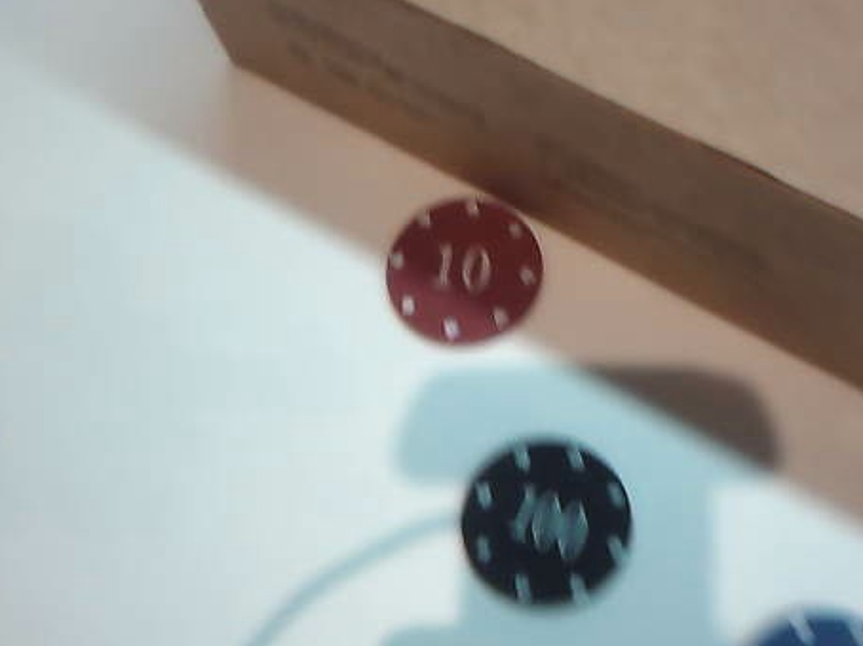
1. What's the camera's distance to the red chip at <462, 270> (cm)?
It's 21.1 cm away.
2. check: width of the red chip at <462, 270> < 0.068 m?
yep
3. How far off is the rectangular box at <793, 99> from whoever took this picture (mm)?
Estimated at 144 mm.
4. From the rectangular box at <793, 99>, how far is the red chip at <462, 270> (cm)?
About 9.1 cm apart.
